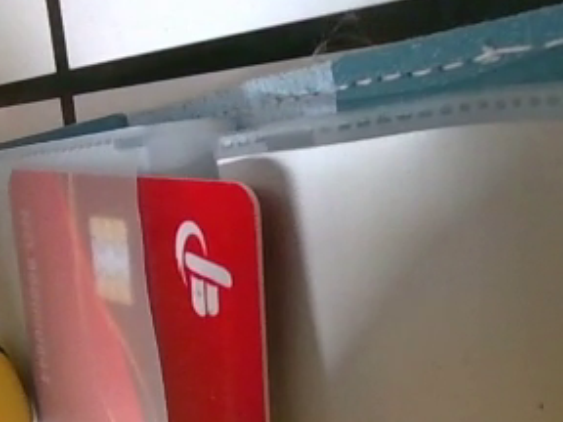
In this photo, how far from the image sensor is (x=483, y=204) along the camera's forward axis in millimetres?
72

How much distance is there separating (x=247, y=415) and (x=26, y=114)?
0.245 ft

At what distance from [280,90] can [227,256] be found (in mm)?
21

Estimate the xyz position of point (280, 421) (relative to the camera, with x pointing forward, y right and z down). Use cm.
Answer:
(9.2, 0.0, 2.5)

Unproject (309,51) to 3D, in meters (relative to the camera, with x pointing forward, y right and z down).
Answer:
(0.088, 0.003, -0.017)

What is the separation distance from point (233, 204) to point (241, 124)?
1.8 cm

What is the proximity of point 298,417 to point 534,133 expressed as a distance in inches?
1.66

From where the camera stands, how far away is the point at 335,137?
0.276 ft

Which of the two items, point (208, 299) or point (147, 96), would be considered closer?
point (208, 299)

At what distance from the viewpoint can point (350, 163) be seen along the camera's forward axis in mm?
82

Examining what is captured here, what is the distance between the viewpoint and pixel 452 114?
7.4 centimetres

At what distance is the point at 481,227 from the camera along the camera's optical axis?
73mm

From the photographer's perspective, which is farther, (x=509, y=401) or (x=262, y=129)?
(x=262, y=129)

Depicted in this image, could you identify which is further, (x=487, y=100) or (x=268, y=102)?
(x=268, y=102)

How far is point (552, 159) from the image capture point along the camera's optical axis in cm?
6.8

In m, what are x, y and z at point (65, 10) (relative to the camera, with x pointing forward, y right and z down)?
(0.119, -0.033, -0.030)

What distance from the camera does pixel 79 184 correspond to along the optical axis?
0.11m

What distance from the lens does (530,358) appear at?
7.1 centimetres

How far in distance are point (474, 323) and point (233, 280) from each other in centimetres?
2.5

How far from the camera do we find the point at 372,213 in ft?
0.27
